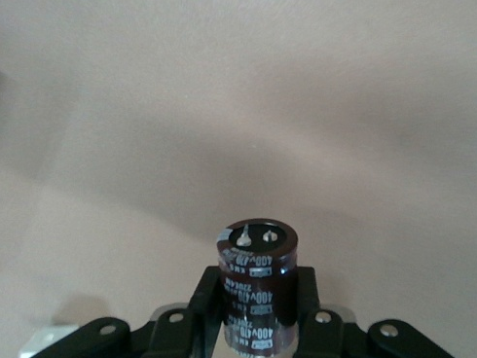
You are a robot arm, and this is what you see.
A grasp on the electrolytic capacitor at [256, 285] requires a jaw opening of about 1.0 inches.
The longest side of the electrolytic capacitor at [256, 285] is approximately 2.0 inches.
The estimated depth of the electrolytic capacitor at [256, 285] from the camera is 5.0 inches.
